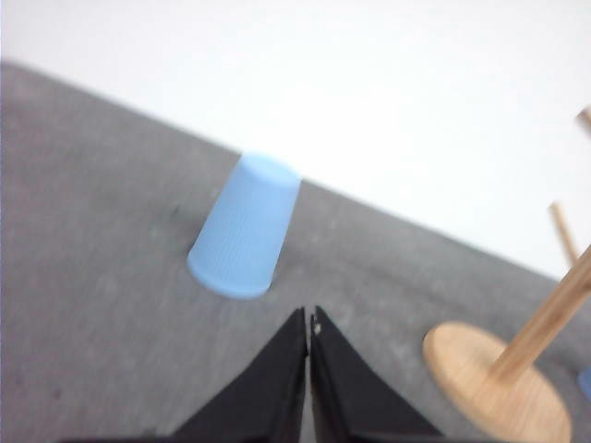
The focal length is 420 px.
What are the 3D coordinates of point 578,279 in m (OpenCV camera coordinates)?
(0.234, 0.050, 0.364)

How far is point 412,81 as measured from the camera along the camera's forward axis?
69.1 cm

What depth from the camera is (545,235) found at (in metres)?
0.824

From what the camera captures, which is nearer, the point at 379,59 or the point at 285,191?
the point at 285,191

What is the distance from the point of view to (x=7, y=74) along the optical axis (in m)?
0.602

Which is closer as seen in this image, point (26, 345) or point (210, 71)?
point (26, 345)

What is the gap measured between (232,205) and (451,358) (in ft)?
0.849

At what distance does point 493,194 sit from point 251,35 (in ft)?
1.674

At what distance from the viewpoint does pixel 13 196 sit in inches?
14.50

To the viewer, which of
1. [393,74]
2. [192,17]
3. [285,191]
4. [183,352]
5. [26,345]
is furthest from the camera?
[393,74]

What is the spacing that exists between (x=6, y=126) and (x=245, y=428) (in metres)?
0.532

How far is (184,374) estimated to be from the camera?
0.921 feet

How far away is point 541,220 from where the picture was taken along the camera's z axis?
31.89 inches

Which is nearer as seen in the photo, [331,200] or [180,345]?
[180,345]

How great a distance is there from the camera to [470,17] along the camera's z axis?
0.653 metres

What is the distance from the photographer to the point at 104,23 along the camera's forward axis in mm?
639

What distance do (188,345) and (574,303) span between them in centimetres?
32.7

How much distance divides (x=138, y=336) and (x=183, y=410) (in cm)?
6.4

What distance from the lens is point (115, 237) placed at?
0.378 meters

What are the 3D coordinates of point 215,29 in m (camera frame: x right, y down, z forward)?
(-0.141, -0.295, 0.648)

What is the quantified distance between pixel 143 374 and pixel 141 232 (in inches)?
6.66

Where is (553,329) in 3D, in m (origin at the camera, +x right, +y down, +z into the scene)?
(0.223, 0.099, 0.383)

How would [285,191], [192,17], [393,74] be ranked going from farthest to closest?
1. [393,74]
2. [192,17]
3. [285,191]
